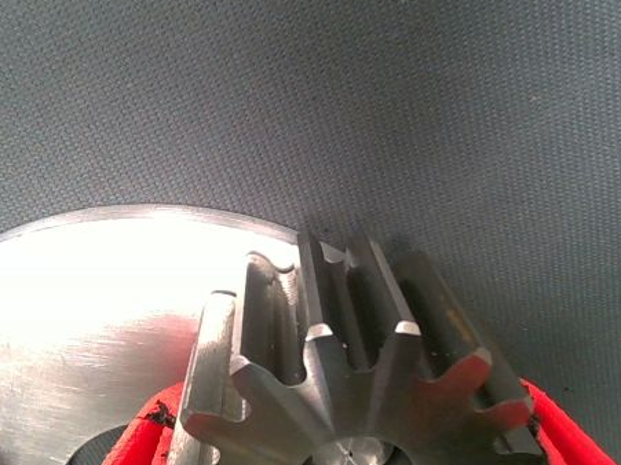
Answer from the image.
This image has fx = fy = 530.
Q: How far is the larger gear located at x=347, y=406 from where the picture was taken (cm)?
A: roughly 6.5 cm
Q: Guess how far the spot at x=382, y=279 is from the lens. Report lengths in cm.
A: roughly 7.8 cm
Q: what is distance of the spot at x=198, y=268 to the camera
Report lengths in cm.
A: roughly 9.2 cm
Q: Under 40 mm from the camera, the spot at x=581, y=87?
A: no
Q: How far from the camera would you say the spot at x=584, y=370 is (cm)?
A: roughly 11.9 cm
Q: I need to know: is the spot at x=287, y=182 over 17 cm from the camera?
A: no
